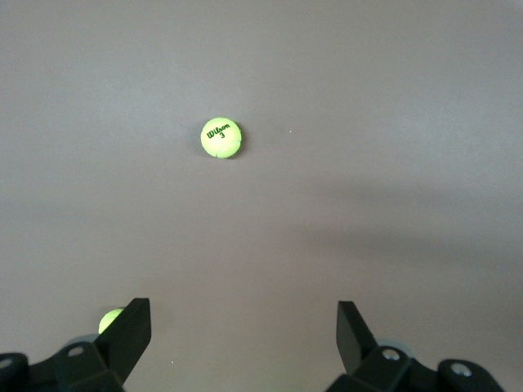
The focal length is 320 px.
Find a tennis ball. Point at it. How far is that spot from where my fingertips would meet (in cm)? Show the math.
Where the fingertips would meet: pixel (244, 319), depth ≈ 16.4 cm
Tennis ball: pixel (221, 138), depth ≈ 52.2 cm
Ahead = object depth - fingertip depth = 52.2 - 16.4 = 35.8 cm
Right of the fingertips ≈ -6.0 cm
Down from the fingertips ≈ -16.3 cm
Straight-line distance = √(ahead² + right² + down²) = √(35.8² + (-6.0)² + (-16.3)²) = 39.8 cm
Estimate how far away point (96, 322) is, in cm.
65.4
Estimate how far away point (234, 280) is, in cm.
62.9
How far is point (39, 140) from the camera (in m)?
0.592
